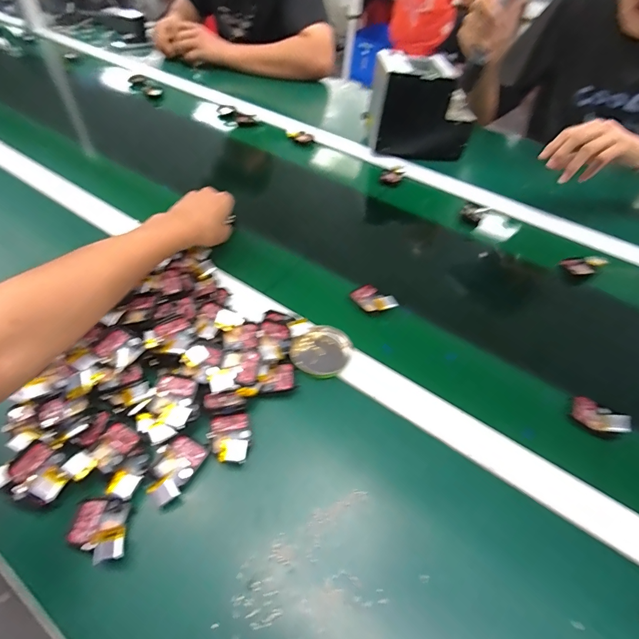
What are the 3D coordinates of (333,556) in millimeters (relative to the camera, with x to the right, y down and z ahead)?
(11, 192, 311)

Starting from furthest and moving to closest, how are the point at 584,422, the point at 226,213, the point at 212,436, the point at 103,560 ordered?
the point at 226,213, the point at 584,422, the point at 212,436, the point at 103,560

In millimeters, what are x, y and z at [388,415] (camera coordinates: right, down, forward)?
(70, 99, 392)

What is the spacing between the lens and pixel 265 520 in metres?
0.324

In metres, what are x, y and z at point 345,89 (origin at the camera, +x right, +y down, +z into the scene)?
(0.070, -0.615, 1.021)

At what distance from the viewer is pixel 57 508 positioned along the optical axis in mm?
316

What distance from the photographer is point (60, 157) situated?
4.321ft

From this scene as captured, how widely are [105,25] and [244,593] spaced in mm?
1466

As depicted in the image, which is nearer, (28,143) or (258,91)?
(258,91)

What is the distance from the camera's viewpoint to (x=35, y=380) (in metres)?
0.357

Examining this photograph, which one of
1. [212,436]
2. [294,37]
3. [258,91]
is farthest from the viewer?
[258,91]

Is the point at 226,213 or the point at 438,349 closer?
the point at 438,349

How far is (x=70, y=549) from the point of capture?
0.980 feet

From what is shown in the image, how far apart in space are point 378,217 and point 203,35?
665 mm

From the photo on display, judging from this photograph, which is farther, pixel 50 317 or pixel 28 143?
pixel 28 143

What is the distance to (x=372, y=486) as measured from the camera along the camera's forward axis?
0.345 metres

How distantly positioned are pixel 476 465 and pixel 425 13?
8.882 ft

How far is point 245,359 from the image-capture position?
394 mm

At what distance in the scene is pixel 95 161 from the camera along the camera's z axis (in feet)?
4.465

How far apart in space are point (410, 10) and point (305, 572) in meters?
2.824

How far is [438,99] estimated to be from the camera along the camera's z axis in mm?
680

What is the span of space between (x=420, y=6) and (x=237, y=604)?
2.850 meters

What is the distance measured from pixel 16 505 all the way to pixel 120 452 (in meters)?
0.085
